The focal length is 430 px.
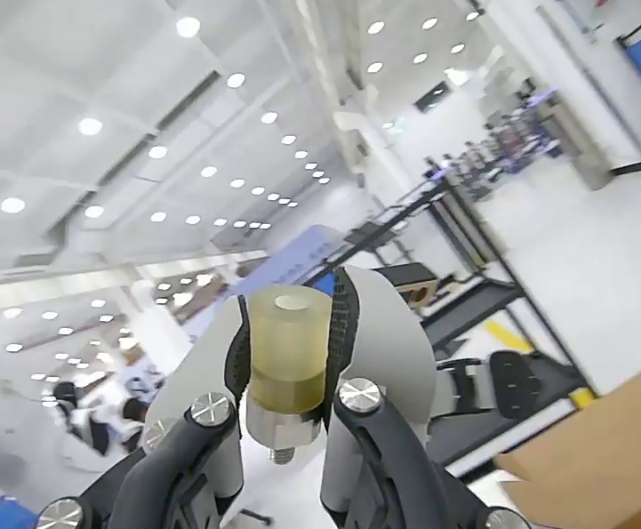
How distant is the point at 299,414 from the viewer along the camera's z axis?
118 mm

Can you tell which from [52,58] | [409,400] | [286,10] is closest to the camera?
[409,400]

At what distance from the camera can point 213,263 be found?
18.469 ft

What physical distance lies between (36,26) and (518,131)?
4.407 metres

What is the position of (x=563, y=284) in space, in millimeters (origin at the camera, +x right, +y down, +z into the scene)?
(1497, 138, 2775)

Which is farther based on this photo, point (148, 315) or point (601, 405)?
point (148, 315)

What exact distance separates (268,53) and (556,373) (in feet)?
14.817

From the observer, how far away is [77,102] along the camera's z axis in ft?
11.656

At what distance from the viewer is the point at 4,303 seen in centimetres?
424.1

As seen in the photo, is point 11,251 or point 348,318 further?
point 11,251

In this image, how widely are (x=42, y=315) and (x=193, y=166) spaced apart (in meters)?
2.584

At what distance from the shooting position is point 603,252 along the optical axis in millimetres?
2790

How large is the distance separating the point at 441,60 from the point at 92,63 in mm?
4164

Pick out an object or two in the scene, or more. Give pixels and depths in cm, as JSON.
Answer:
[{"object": "yellowish plug", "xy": [284, 372], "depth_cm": 11.4}]

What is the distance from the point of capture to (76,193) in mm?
4426

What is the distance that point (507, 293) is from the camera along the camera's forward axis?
4.052ft

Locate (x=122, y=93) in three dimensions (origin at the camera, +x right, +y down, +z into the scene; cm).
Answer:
(-183.6, -150.8, 380.7)

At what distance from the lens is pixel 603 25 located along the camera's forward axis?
3.506 meters
